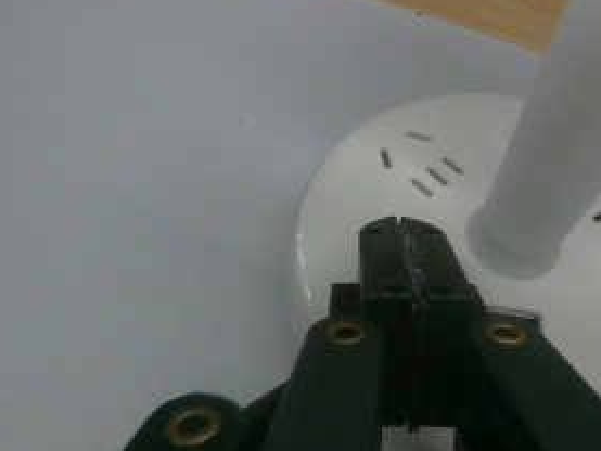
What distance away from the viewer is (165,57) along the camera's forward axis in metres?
0.215

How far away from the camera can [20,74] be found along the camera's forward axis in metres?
0.213

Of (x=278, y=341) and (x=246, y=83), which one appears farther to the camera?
(x=246, y=83)

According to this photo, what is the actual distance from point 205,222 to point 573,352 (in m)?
0.118

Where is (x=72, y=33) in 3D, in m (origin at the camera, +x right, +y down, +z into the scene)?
(-0.103, -0.087, 0.227)

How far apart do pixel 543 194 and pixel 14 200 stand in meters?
0.170

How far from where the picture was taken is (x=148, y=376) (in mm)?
137

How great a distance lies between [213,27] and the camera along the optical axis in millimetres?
226

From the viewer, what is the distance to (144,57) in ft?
0.708

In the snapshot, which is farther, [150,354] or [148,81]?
[148,81]

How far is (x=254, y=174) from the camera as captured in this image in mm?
175

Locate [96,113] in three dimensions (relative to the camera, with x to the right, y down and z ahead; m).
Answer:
(-0.080, -0.044, 0.197)

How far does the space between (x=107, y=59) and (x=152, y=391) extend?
0.150 m

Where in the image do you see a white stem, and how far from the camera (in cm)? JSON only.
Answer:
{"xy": [597, 105], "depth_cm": 7.1}

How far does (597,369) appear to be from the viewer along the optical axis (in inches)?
3.92

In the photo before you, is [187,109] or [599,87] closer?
[599,87]

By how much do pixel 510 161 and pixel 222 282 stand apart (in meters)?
0.094

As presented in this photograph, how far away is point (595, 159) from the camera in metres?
0.080
